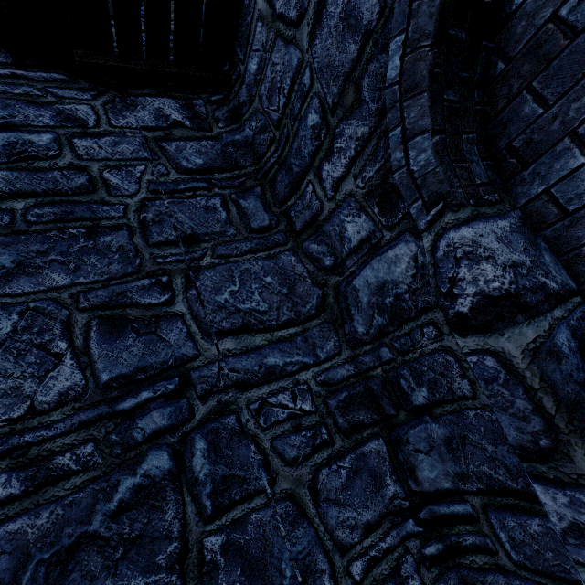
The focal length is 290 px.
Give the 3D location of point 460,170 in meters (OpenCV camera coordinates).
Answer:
(1.00, -0.72, 1.74)

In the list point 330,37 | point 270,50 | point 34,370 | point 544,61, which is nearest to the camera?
point 544,61

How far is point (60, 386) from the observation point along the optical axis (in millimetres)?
1944

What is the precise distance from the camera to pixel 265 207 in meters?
3.20

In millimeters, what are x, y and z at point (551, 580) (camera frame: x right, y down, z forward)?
(1566, 1743, 1768)

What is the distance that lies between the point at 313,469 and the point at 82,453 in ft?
5.20

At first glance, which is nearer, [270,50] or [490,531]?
[490,531]

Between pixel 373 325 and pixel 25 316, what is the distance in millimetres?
2628

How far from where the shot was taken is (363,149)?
220 centimetres

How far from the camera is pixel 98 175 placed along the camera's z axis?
2.71 m

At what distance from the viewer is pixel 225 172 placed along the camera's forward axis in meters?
3.29

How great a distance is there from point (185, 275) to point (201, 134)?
1.88m

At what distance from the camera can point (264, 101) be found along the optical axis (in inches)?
125

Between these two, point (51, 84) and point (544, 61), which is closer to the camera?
point (544, 61)

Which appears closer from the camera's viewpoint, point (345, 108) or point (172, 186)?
point (345, 108)

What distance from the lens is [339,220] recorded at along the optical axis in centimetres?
261

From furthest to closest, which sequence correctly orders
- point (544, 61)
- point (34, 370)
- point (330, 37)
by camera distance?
1. point (330, 37)
2. point (34, 370)
3. point (544, 61)

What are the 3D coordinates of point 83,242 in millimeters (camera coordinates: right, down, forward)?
(-1714, -409, 2400)

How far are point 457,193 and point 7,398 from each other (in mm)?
2991

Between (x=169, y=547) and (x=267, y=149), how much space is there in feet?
11.6

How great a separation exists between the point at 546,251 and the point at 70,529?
10.6 feet

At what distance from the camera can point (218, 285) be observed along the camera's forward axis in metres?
2.66

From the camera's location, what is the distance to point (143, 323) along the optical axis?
2299mm
